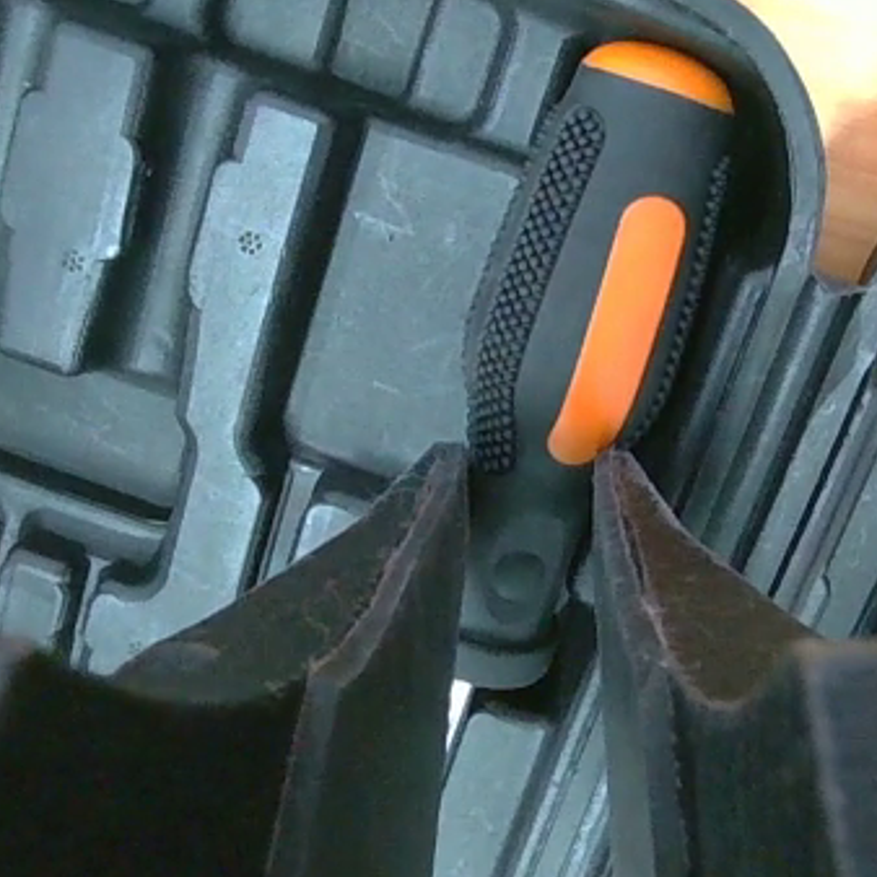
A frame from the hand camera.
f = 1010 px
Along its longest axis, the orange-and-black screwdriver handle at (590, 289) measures 9 centimetres.
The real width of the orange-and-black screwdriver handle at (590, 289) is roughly 3 centimetres.
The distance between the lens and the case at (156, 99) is 15 centimetres.
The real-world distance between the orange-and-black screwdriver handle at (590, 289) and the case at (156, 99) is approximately 7 centimetres.
